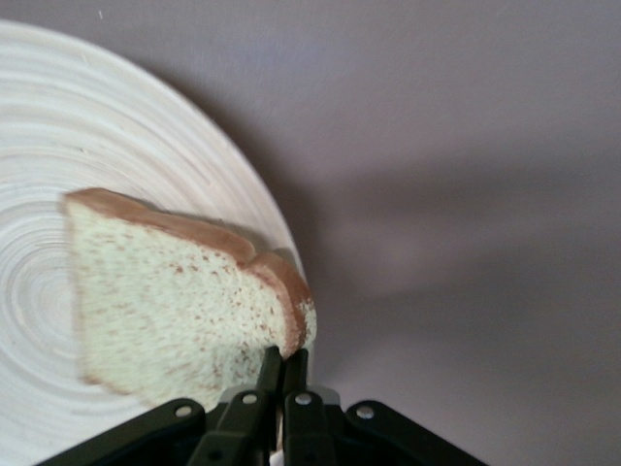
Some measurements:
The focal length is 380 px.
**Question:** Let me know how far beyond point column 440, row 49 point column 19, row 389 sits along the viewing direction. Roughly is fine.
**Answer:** It's 3 cm farther away.

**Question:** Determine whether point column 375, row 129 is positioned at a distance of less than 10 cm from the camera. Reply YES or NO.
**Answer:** NO.

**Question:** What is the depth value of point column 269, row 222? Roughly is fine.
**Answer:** Point column 269, row 222 sits about 19 cm away.

